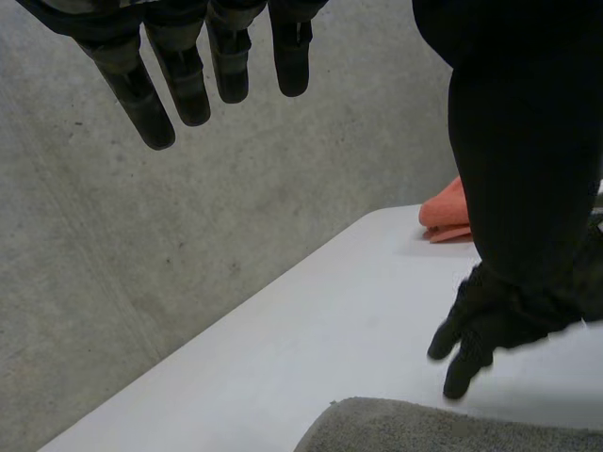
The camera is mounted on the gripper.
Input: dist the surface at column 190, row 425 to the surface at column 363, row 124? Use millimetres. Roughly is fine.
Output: About 841 millimetres apart.
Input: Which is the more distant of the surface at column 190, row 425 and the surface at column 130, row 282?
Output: It would be the surface at column 130, row 282.
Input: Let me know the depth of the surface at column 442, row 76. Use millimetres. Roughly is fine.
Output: Roughly 1285 millimetres from the viewpoint.
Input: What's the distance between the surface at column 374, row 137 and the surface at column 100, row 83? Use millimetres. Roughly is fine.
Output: The distance is about 698 millimetres.
